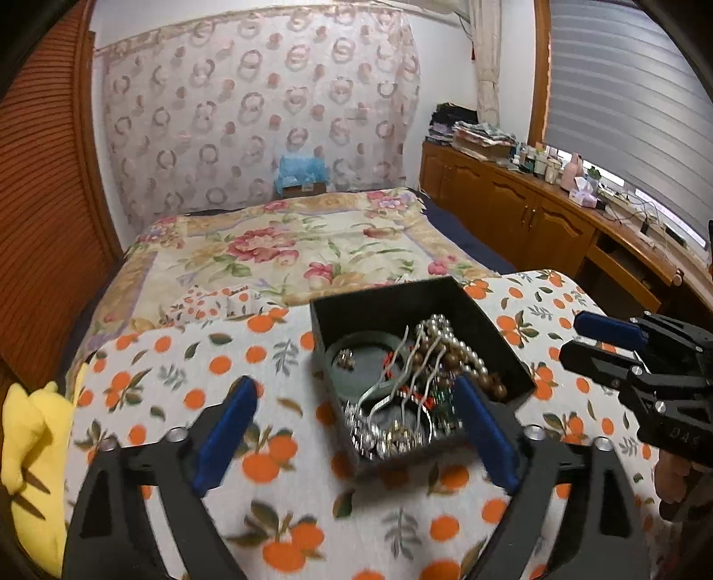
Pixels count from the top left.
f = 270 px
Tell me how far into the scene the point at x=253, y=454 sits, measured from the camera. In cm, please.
The depth is 16.5 cm.
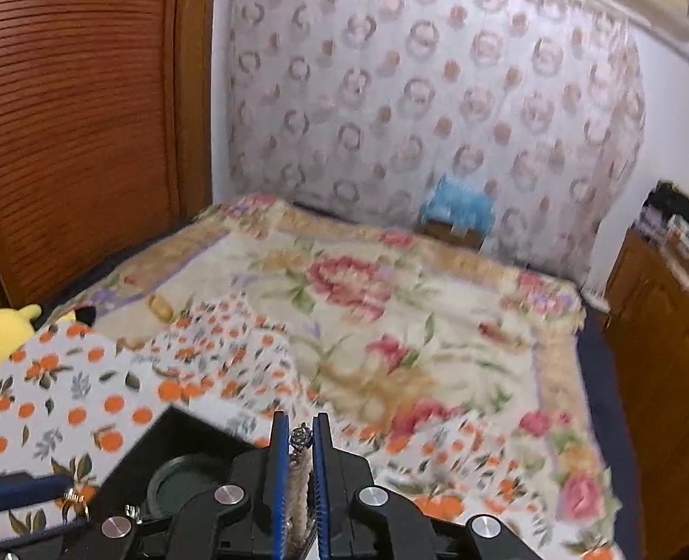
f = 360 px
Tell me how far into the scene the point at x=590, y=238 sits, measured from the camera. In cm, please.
The depth is 164.0 cm.
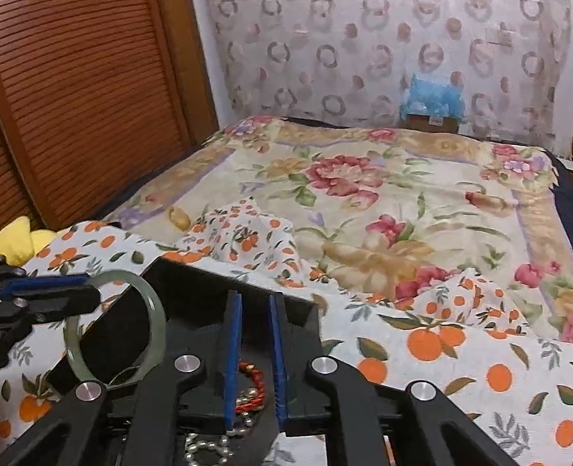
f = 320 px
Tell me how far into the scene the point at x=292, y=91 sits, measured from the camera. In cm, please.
The depth is 195.8 cm.
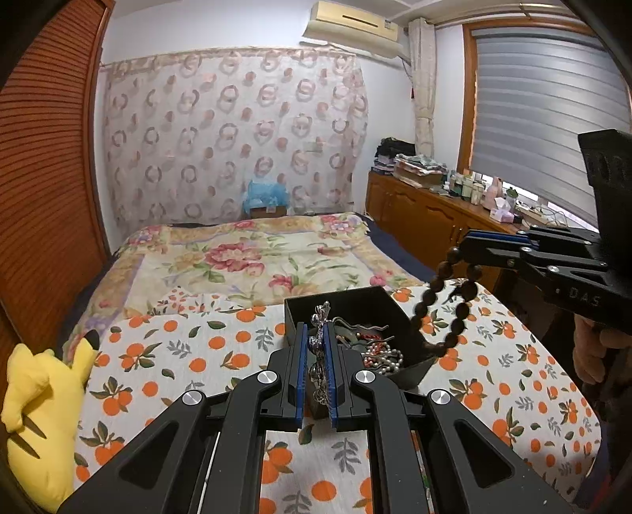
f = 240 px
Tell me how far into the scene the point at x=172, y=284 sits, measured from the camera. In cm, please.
The depth is 82.2 cm.
